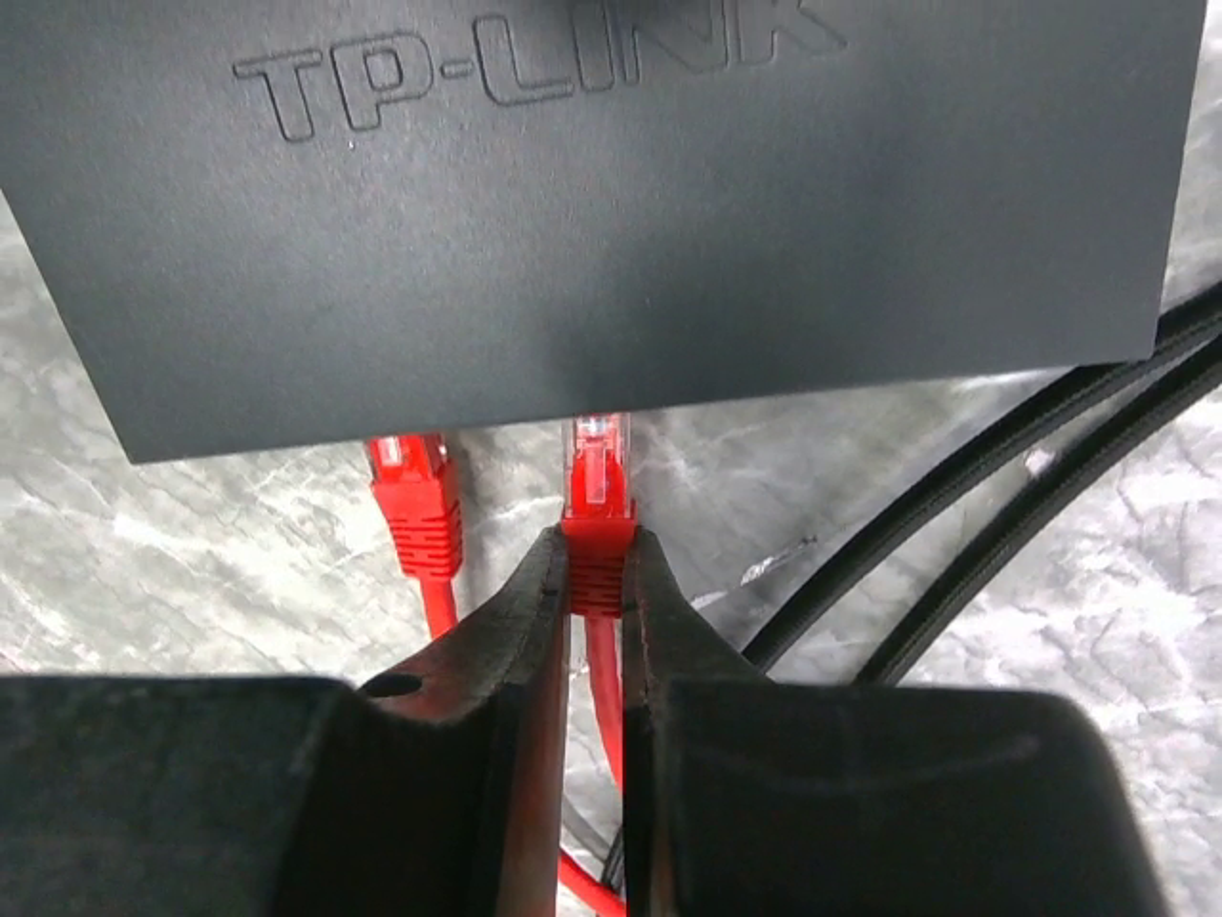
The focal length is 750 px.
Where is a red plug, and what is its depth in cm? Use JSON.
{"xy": [417, 491], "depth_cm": 13.2}
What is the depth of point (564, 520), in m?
0.136
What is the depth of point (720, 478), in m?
0.144
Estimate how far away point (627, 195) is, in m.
0.100
